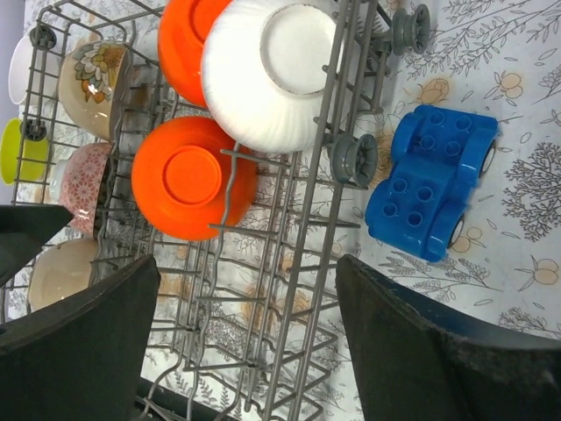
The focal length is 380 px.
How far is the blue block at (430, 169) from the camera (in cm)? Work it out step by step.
True size ≈ 9.4 cm
Opposite edges: (397, 247), (456, 110)
Apparent size = √((456 − 397)² + (247 − 110)²) = 149 px
Depth = focal length × true size ÷ apparent size = 380 × 9.4 ÷ 149 = 24.0 cm
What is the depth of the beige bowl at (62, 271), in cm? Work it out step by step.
True size ≈ 8.0 cm
Opposite edges: (29, 286), (96, 255)
Apparent size = √((96 − 29)² + (286 − 255)²) = 74 px
Depth = focal length × true size ÷ apparent size = 380 × 8.0 ÷ 74 = 41.1 cm
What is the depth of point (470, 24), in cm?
25.1
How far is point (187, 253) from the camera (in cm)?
40.7
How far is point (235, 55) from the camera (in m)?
0.235
